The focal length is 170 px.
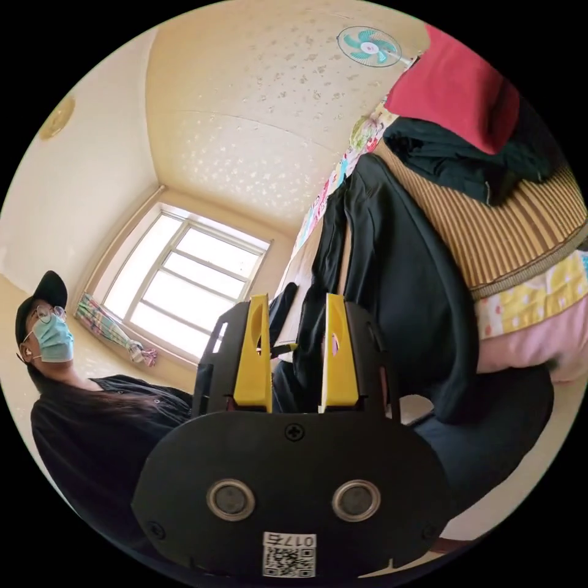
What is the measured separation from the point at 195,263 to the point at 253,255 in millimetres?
950

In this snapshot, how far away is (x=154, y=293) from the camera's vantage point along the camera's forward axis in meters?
2.042

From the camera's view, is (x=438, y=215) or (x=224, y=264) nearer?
(x=438, y=215)

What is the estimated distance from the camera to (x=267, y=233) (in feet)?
8.537

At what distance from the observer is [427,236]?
25.3 centimetres

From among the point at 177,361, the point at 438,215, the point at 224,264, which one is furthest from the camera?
the point at 224,264

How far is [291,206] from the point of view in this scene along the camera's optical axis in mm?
2194

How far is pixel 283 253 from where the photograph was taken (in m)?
2.591

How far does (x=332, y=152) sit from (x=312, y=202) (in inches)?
29.10

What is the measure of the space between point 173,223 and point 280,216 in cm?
193.9

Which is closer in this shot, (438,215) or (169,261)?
(438,215)

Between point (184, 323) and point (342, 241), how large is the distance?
2.269 metres

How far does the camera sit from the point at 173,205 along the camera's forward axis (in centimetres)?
222.6

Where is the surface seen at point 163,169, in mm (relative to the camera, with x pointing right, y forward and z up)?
(-2202, 1852, 2191)

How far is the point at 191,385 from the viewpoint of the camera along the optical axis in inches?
69.13

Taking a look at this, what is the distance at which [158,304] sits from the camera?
6.615 ft

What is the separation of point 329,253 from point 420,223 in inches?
17.35

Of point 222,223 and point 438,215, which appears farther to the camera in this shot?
point 222,223

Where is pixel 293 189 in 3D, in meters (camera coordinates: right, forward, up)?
(-0.017, 1.943, 1.427)

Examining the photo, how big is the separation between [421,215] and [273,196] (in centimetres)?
229.8

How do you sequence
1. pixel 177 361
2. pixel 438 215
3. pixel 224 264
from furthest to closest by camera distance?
1. pixel 224 264
2. pixel 177 361
3. pixel 438 215

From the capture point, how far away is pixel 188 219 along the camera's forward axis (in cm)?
247.7

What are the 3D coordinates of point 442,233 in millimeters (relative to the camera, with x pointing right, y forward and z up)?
(262, 223, 120)
